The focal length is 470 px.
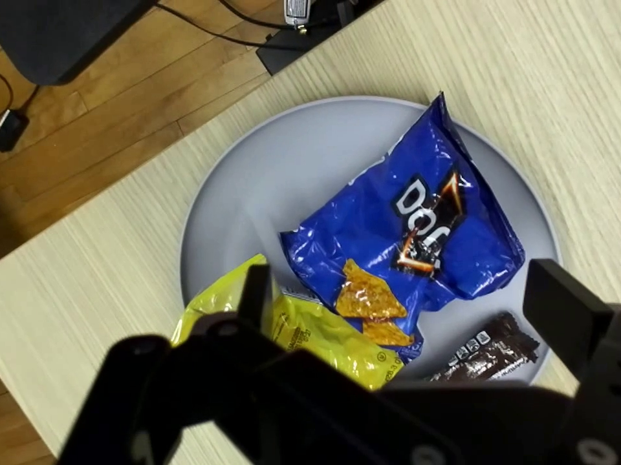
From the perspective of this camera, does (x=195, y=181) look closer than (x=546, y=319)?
No

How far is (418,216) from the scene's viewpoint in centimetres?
26.4

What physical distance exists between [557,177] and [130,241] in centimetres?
31.5

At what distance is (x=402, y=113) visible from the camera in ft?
0.995

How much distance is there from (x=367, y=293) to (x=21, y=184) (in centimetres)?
134.4

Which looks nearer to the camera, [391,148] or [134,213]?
[391,148]

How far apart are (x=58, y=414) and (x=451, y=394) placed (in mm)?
462

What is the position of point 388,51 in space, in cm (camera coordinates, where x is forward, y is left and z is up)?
(30.6, -5.0, 11.7)

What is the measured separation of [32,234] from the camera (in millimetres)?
1354

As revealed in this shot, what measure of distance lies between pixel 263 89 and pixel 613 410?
0.951 feet

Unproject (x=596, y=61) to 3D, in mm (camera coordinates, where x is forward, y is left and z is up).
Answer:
(284, -171, 102)

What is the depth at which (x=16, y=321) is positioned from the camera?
1.413 feet

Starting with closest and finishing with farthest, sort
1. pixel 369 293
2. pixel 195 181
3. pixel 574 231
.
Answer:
pixel 369 293 < pixel 574 231 < pixel 195 181

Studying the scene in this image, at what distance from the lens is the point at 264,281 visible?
14.3 cm

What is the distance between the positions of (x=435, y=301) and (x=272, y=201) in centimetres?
13.5

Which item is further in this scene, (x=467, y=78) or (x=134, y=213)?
(x=134, y=213)

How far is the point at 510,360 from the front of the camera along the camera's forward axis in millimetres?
326

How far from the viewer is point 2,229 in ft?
4.498

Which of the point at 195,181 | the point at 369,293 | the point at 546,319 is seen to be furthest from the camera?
the point at 195,181

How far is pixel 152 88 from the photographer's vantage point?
1162 mm

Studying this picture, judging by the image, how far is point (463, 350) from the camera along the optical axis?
1.096ft

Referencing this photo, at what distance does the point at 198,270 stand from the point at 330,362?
12.3 centimetres

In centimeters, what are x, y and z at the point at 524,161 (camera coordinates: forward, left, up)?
(30.5, -13.7, 4.6)
